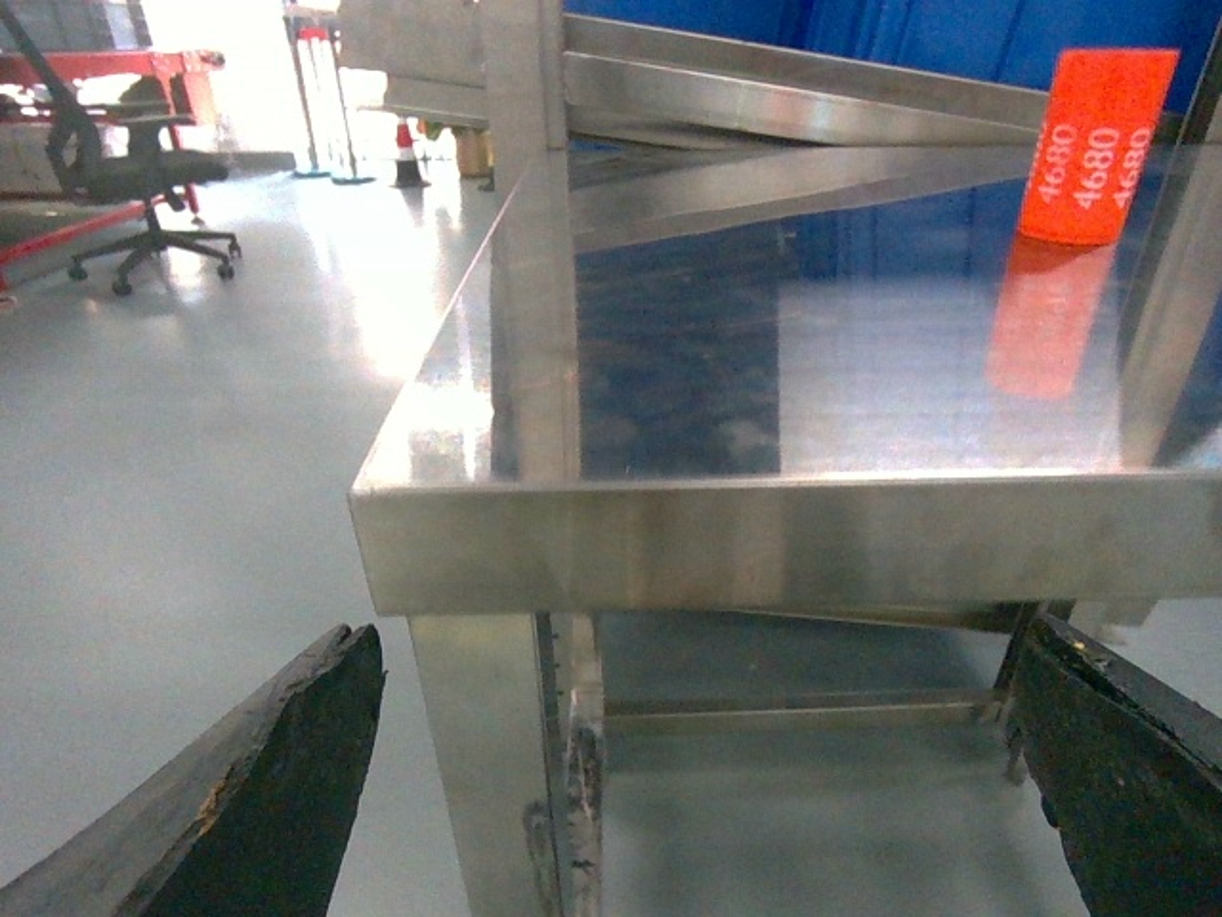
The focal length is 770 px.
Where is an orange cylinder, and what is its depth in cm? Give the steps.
Location: (1110, 90)
Opposite edges: (1044, 126), (1145, 155)
Size in pixels = sqrt((1145 - 1044)^2 + (155 - 126)^2) = 105 px
True size: about 4.6 cm
Distance from the camera = focal length * true size / size in pixels = 770 * 4.6 / 105 = 33.7 cm
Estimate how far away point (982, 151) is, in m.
0.643
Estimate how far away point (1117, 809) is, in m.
0.079
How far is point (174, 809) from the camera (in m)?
0.067
